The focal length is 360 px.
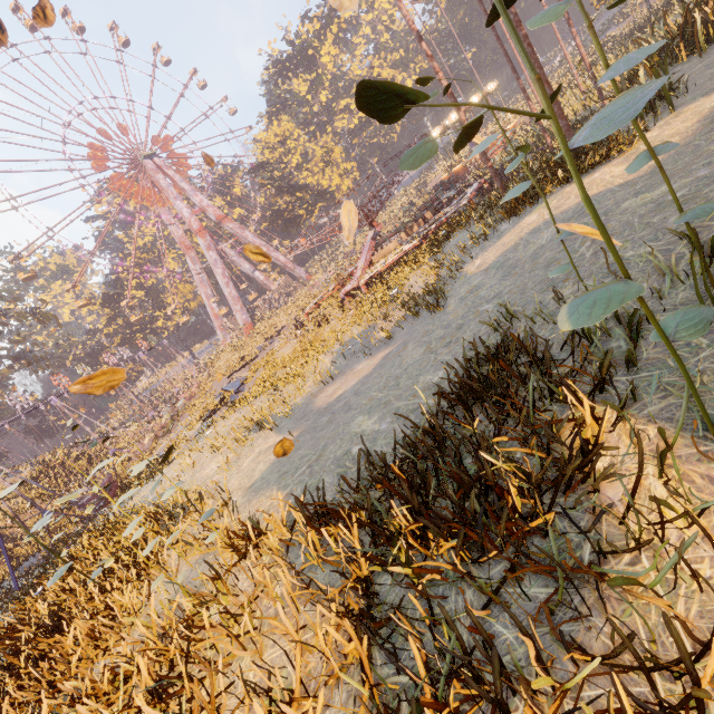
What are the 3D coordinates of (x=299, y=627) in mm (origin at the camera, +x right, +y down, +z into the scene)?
(-417, 1964, 2592)

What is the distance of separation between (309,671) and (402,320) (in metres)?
7.71

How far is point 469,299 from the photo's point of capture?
6.55 metres

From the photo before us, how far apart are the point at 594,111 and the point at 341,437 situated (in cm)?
2178

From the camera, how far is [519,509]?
2.03 m

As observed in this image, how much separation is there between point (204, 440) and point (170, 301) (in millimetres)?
50812

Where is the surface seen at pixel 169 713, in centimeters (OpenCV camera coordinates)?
(-133, 253, 253)

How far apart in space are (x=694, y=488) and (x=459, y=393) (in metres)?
1.87

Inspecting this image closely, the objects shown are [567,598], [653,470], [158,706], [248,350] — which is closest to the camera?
[567,598]

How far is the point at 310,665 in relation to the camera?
2143 millimetres

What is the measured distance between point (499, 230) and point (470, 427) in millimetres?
6959

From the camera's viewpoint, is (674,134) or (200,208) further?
(200,208)

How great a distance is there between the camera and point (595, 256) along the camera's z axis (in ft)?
14.6

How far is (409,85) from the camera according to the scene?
71000mm

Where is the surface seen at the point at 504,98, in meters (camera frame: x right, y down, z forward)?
(30.46, -53.22, 73.56)

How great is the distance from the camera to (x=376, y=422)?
4723 mm

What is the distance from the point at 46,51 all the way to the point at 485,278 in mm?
69742

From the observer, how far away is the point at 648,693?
1.36 metres

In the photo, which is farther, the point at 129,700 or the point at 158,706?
the point at 129,700

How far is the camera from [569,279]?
4.40 metres

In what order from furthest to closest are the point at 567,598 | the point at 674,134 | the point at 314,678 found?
the point at 674,134 > the point at 314,678 > the point at 567,598

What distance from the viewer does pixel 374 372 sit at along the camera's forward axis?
704 centimetres
